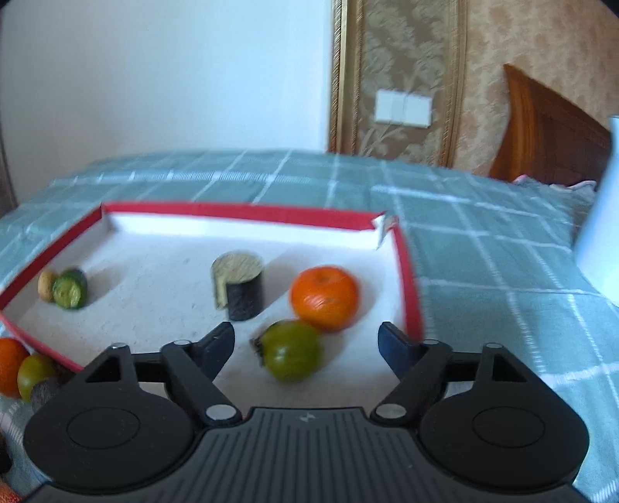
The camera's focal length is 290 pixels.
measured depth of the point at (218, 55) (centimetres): 62.5
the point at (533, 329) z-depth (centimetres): 17.8
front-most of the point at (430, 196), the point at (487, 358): point at (487, 358)
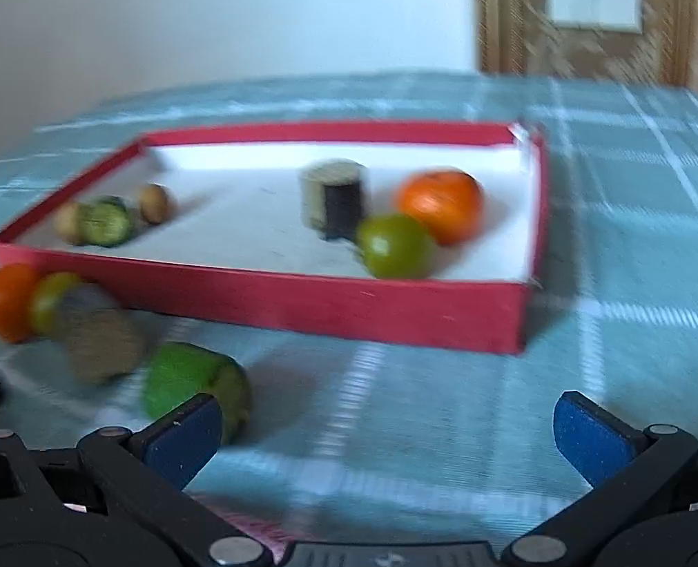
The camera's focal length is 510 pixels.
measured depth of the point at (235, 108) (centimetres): 57.4
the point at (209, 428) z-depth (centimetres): 11.8
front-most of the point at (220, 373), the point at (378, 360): point at (220, 373)
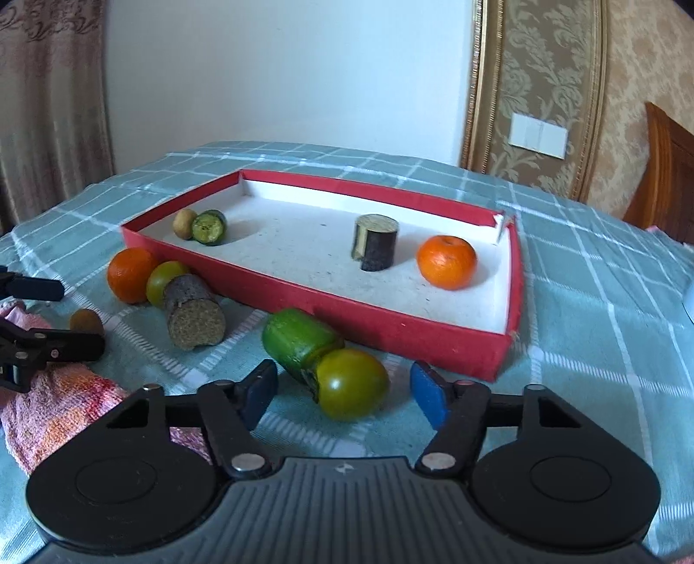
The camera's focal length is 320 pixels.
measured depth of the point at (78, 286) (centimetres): 21.7
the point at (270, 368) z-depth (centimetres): 12.5
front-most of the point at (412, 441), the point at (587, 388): point at (412, 441)
